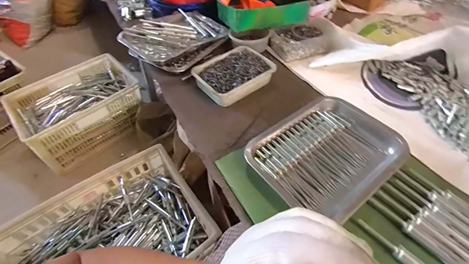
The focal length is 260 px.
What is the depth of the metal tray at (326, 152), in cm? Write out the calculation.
Opposite edges: (368, 114), (283, 199)
Physical span ≈ 21.9 cm
Span in the image = sqrt((368 - 283)^2 + (199 - 114)^2) = 120 px
Distance = focal length * physical span / span in the image = 260 * 21.9 / 120 = 47.5 cm
